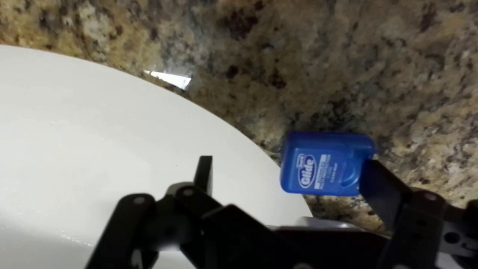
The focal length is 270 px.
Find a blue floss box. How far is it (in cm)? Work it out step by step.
Pixel: (324, 158)
Endpoints: (282, 162), (362, 165)
Apparent size = √((362 − 282)² + (165 − 162)²) = 80 px
Actual size ≈ 4.6 cm
Distance = focal length × actual size / apparent size = 270 × 4.6 / 80 = 15.5 cm
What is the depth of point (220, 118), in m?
0.166
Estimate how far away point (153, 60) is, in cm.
15.0
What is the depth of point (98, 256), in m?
0.080
